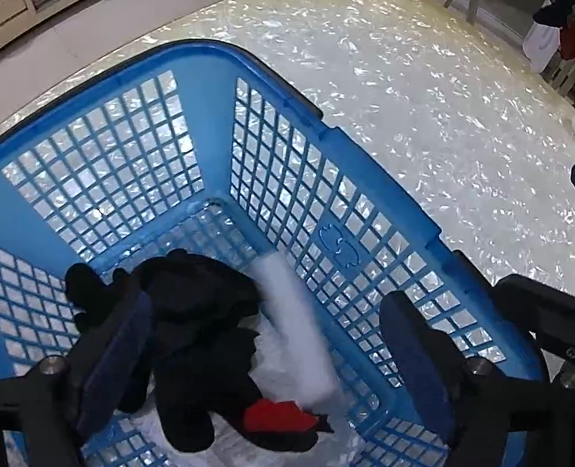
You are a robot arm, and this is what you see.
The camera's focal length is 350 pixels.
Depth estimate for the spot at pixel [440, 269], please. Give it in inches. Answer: 5.2
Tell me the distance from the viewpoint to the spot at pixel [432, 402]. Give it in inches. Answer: 2.9
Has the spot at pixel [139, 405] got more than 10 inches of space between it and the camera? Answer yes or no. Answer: No.
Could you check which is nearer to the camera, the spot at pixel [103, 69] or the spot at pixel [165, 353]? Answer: spot at pixel [165, 353]
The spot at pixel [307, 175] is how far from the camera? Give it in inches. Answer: 7.7
